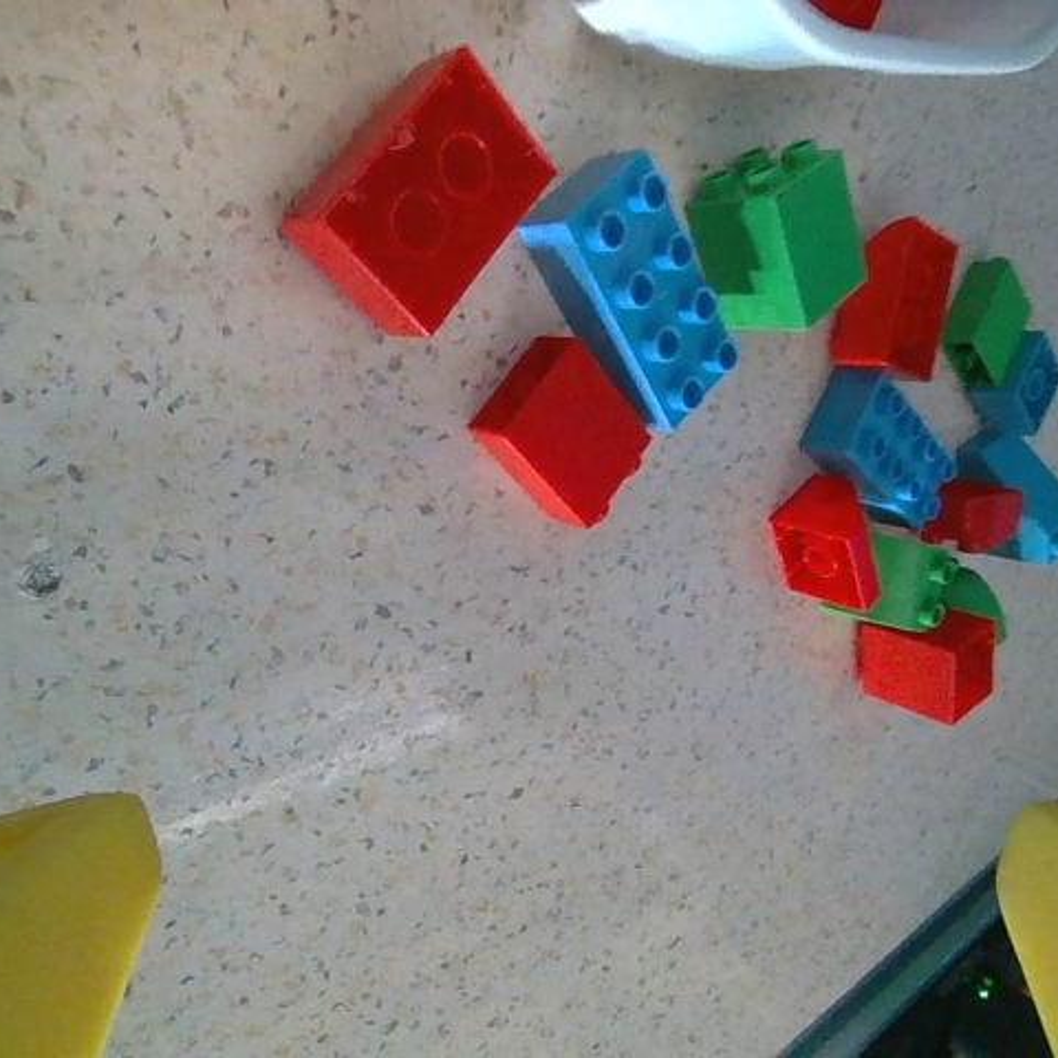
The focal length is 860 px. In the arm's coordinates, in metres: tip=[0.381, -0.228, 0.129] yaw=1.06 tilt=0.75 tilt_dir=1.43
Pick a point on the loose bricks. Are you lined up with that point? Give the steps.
Loose bricks: pixel (631, 289)
Going straight down, the gripper lands at: (219, 599)
Offset right in the picture: about 0.095 m
Offset up in the picture: about 0.065 m
Picture right, in the arm's axes = (cos(yaw), sin(yaw)) = (cos(1.06), sin(1.06)) = (0.489, 0.872)
Picture up, in the arm's axes = (-sin(yaw), cos(yaw)) = (-0.872, 0.489)
Move = offset right * picture right + offset up * picture up = 0.095 * (0.489, 0.872) + 0.065 * (-0.872, 0.489) = (-0.010, 0.115) m
Target = tip + move = (0.381, -0.228) + (-0.010, 0.115) = (0.371, -0.113) m
Length of the move = sqrt((-0.010)^2 + 0.115^2) = 0.115 m
Lined up (within 0.02 m)? 0.115 >= 0.02, so no
